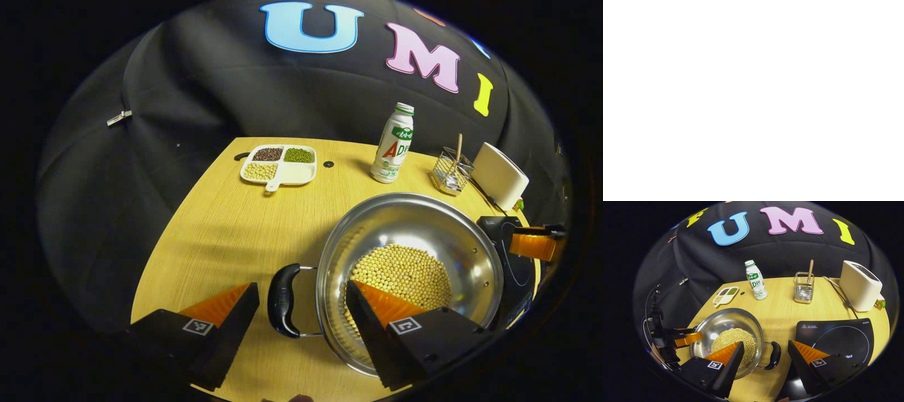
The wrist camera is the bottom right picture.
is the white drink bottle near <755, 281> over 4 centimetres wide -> Yes.
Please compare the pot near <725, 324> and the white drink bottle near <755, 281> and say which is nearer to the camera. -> pot
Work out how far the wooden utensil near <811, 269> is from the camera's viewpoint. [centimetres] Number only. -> 32
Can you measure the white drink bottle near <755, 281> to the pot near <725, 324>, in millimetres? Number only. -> 231
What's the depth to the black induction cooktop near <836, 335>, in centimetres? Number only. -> 16
